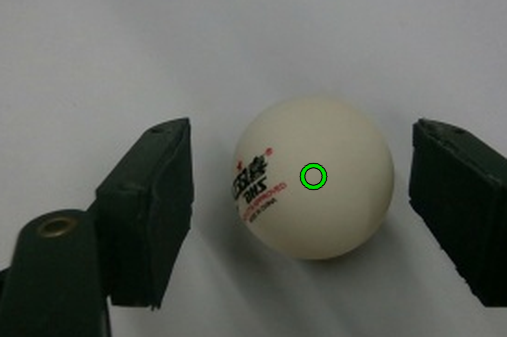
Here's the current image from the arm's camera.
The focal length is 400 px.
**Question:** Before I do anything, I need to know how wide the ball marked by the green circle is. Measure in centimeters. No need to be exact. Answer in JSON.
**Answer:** {"estimate_cm": 4}

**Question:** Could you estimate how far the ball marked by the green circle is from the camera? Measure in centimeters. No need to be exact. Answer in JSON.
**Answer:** {"estimate_cm": 8}

